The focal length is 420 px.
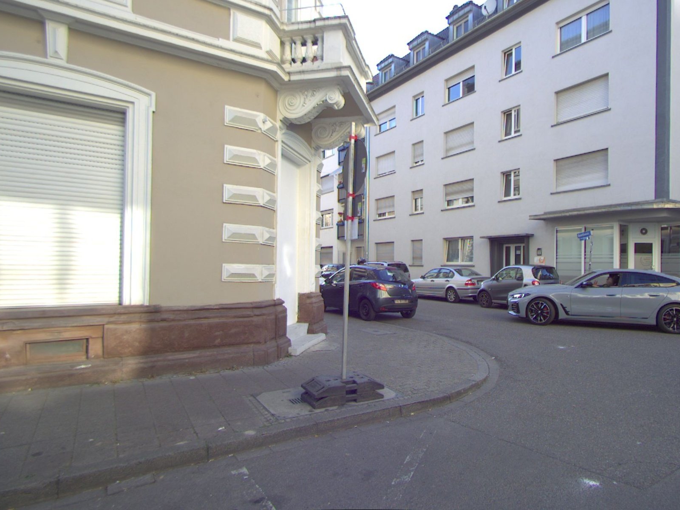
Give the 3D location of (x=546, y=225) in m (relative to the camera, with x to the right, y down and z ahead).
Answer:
(8.58, -1.17, 16.86)

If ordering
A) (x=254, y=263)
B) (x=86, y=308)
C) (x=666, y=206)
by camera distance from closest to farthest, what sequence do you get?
(x=86, y=308) → (x=254, y=263) → (x=666, y=206)

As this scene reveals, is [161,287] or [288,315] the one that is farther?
[288,315]

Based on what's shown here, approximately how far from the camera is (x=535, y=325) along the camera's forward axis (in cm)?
985

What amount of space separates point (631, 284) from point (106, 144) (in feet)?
36.1

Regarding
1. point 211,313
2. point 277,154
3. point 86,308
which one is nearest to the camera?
point 86,308

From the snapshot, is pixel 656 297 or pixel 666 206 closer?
pixel 656 297

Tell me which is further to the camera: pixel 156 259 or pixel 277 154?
pixel 277 154

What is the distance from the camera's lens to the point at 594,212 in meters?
15.2

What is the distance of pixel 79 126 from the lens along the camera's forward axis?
17.9 ft

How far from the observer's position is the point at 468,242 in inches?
836

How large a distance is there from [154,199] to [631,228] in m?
16.3

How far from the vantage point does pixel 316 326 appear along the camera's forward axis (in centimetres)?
841

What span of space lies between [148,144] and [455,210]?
1793 cm

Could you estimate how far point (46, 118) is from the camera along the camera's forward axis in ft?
17.4

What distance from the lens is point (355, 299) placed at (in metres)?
11.6

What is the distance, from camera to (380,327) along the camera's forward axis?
32.0 ft

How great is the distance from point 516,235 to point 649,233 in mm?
4914

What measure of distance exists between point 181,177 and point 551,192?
15.5 m

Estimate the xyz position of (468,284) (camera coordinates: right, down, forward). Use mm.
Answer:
(5135, 1117, 16330)

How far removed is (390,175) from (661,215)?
49.6 feet

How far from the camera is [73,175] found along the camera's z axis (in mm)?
5433

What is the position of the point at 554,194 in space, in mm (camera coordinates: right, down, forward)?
(8787, -2393, 16642)
